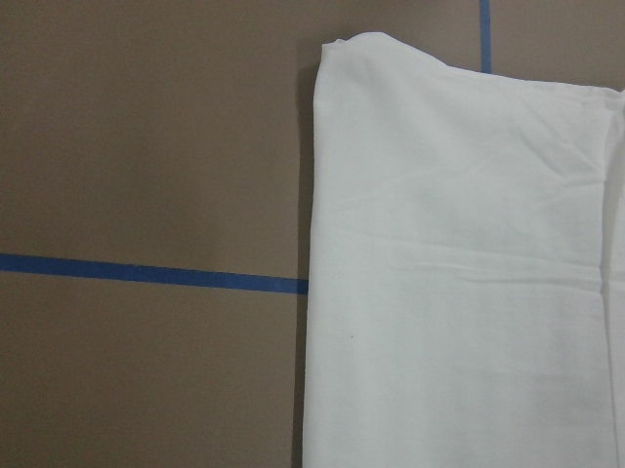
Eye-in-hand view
(1) Which is nearer in depth, pixel (531,254) or pixel (260,412)?
Solution: Pixel (260,412)
(2) Which is nearer in depth, pixel (522,169) or pixel (262,299)?
Solution: Pixel (262,299)
(3) Taking 63 centimeters as the threshold, is pixel (136,41) beyond it from the camera? Yes or no?
Solution: No
(4) How far does pixel (413,182) lie from the point of view of this shot?
Solution: 33.2 centimeters
(5) What is the distance between pixel (262,299) and pixel (531,254), measured point to point?
Solution: 21.0 centimeters
(6) Distance of pixel (428,301) from the lens?
Solution: 32.0 centimeters
(7) Give an estimate of the distance between pixel (428,301) and pixel (260,412).
Solution: 13.6 centimeters
